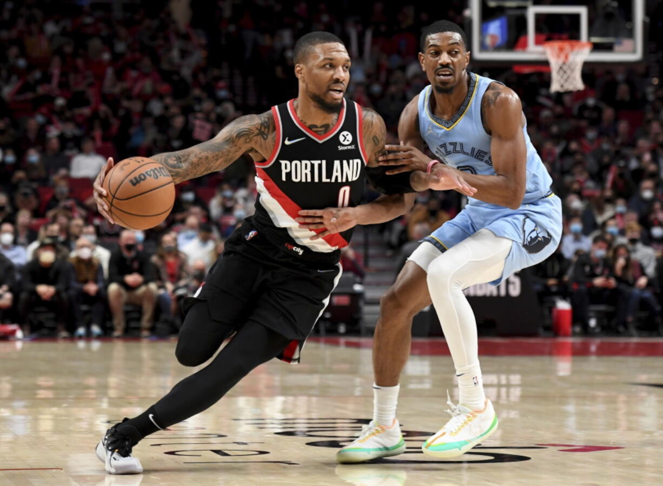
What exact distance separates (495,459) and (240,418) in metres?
1.85

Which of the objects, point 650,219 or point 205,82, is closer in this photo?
point 650,219

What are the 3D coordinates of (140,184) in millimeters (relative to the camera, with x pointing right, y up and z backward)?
(-809, 250, -4094)

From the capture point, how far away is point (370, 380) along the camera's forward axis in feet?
26.9

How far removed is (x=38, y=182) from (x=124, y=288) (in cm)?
353

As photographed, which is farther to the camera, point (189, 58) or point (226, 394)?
point (189, 58)

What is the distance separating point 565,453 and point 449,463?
0.61 metres

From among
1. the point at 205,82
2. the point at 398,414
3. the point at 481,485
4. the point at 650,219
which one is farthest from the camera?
the point at 205,82

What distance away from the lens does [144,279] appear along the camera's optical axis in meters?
13.7

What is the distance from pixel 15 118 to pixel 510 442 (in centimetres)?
1467

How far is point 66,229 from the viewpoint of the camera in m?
14.1

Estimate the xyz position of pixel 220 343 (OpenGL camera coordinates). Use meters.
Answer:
(-0.52, -0.47, -4.58)

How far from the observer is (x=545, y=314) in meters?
14.7

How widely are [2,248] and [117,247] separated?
164 centimetres

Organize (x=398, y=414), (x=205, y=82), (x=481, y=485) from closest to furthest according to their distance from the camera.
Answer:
1. (x=481, y=485)
2. (x=398, y=414)
3. (x=205, y=82)

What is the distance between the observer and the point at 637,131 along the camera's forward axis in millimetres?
19344

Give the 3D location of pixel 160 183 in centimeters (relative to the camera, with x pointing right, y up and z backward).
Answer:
(-73, 26, -415)

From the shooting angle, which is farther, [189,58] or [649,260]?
[189,58]

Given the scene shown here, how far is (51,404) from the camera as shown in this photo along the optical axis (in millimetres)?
6465

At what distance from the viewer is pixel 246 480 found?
401 cm

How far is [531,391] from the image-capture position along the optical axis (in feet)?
24.6

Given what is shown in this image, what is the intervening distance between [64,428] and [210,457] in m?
1.24

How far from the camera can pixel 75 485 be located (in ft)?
12.6
